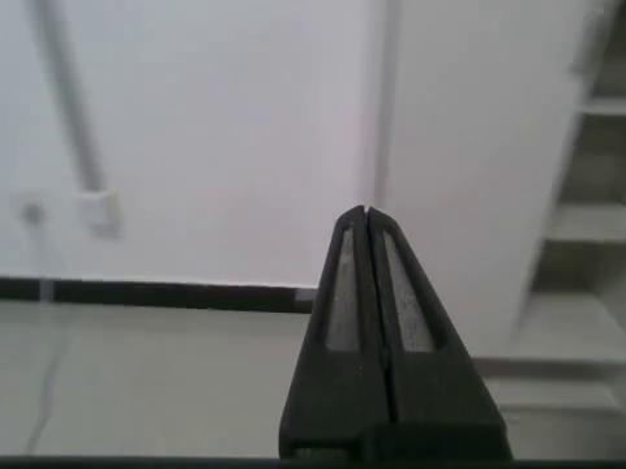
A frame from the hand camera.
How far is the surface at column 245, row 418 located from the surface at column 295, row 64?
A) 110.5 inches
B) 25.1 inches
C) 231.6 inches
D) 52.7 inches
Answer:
B
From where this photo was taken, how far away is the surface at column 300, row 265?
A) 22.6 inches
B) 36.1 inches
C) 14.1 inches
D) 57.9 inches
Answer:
B
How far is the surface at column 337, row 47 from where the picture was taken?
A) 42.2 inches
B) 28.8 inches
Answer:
B
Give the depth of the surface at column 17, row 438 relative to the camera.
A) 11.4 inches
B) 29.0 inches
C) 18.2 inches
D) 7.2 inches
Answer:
B
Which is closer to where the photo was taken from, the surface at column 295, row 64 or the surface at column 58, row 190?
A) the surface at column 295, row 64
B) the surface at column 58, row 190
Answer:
A
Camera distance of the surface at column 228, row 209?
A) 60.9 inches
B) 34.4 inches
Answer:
B
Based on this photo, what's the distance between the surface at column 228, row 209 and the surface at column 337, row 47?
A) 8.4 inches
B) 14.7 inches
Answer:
B
